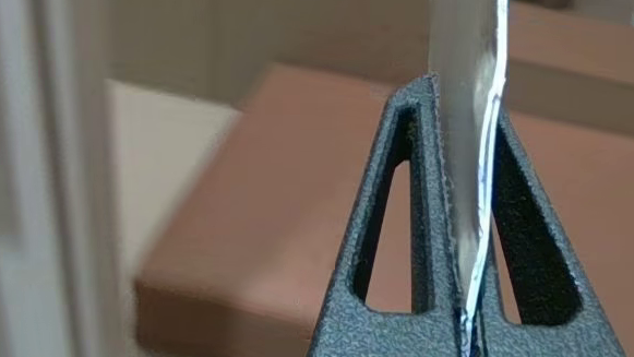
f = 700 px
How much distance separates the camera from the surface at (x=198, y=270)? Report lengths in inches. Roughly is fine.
25 inches
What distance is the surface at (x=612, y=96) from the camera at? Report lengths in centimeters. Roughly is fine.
89 centimeters
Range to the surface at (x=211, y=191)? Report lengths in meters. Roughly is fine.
0.72 meters
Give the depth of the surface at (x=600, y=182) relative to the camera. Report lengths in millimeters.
809 millimeters
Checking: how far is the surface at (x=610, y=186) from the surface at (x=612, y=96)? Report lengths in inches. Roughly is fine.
6 inches
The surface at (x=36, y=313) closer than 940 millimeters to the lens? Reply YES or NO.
YES
